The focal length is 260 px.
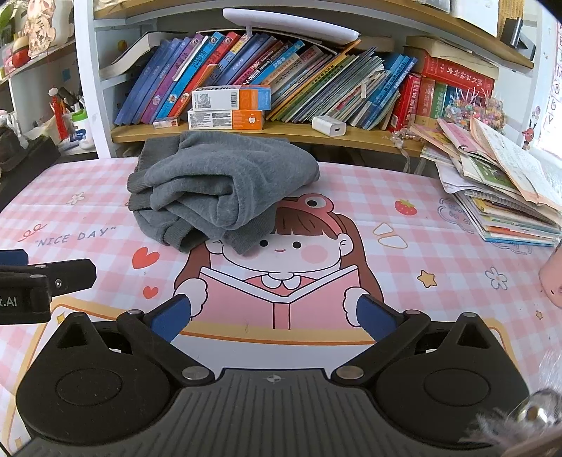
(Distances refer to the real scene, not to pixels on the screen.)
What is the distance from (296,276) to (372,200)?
19.0 cm

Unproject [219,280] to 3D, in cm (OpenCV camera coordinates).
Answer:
(-5.1, 4.5, 25.3)

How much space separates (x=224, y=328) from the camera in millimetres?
215

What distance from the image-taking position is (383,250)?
29.0 cm

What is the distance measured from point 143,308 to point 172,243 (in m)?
0.080

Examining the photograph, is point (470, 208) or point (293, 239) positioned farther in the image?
point (470, 208)

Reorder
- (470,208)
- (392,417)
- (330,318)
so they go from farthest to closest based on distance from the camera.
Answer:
(470,208), (330,318), (392,417)

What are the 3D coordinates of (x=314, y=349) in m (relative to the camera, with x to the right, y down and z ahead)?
(0.036, 0.095, 0.201)

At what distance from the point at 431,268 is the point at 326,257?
0.431 ft

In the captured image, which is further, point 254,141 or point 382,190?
point 382,190

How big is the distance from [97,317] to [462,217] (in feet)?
1.698

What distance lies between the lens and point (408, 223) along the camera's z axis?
0.332 metres

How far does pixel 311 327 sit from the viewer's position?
0.712ft

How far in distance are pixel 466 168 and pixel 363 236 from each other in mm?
200

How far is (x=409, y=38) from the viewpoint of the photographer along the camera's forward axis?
0.424 meters

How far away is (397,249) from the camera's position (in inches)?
11.50

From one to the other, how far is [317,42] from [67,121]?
615 mm

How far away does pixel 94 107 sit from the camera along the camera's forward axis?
39.9 centimetres

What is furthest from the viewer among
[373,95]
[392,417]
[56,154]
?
[56,154]

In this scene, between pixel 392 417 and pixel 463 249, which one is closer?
pixel 392 417

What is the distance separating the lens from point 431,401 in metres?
0.040

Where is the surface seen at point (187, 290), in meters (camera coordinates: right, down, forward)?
(-0.082, 0.055, 0.243)

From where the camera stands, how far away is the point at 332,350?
200 millimetres
